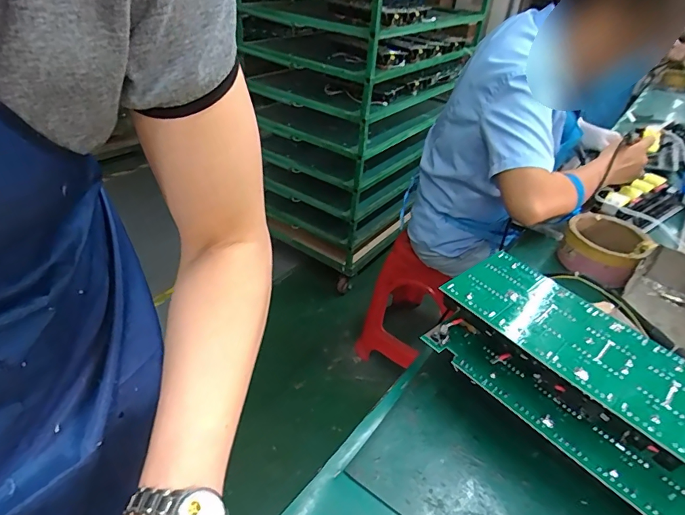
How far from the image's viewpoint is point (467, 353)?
463 mm

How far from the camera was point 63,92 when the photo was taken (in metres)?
0.200

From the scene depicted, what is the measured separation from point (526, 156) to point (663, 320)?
0.331 meters

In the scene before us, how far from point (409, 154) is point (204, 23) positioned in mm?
1631

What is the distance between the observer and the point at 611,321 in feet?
1.505

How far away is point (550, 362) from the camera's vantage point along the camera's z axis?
15.79 inches

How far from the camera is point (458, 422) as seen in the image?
1.533 feet

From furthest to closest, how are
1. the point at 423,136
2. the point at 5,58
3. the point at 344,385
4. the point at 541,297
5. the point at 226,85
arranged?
the point at 423,136 > the point at 344,385 > the point at 541,297 > the point at 226,85 > the point at 5,58

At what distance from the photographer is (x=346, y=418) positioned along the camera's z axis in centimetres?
133.8

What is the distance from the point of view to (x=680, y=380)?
0.409m

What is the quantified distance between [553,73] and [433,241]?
0.482 meters

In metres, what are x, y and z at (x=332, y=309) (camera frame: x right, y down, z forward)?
(-0.039, 0.200, 1.664)

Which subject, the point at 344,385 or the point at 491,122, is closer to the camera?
the point at 491,122

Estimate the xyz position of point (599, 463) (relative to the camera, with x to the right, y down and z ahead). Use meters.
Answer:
(0.225, 0.180, 0.380)

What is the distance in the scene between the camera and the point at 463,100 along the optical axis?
903 mm

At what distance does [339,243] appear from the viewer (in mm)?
1747

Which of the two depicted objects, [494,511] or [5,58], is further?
[494,511]

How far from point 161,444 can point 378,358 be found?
4.304ft

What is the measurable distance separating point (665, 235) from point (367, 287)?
3.658ft

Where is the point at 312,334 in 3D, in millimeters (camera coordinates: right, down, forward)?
(-108, 277, 1571)

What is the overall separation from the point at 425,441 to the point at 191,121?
14.57 inches

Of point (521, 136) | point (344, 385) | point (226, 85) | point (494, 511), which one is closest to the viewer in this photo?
point (226, 85)
